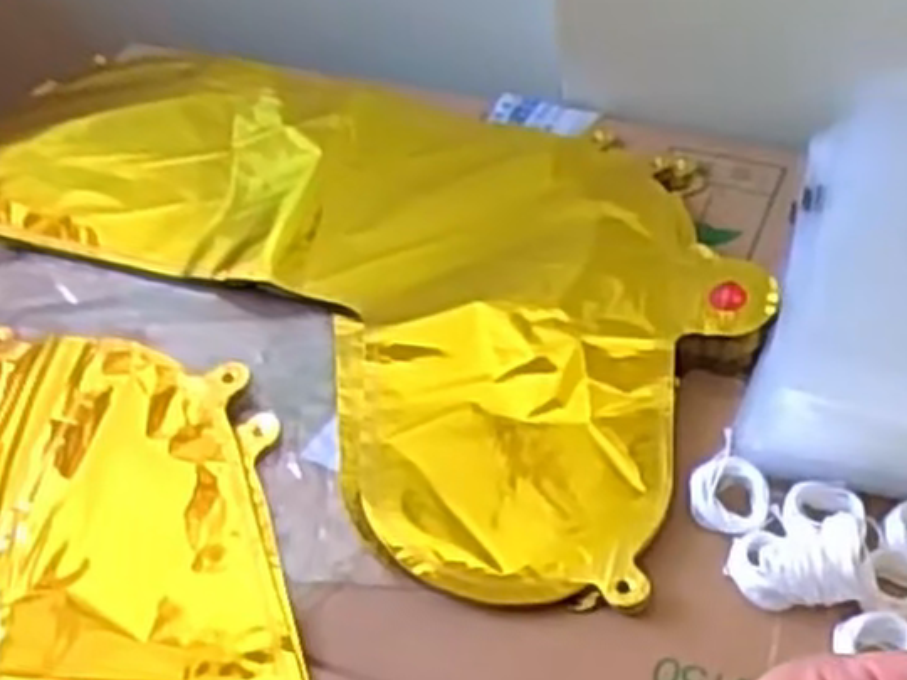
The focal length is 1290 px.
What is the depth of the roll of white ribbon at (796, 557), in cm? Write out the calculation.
Endpoints: (725, 572), (867, 542)
Real size: about 4.8 cm
Size in the image = sqrt((867 - 725)^2 + (572 - 542)^2) = 145 px
Distance = focal length * real size / size in the image = 1290 * 4.8 / 145 = 42.7 cm
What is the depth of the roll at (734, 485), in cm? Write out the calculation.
Endpoints: (727, 431), (727, 538)
Real size: about 3.8 cm
Size in the image = 538 - 431 = 107 px
Distance = focal length * real size / size in the image = 1290 * 3.8 / 107 = 45.8 cm
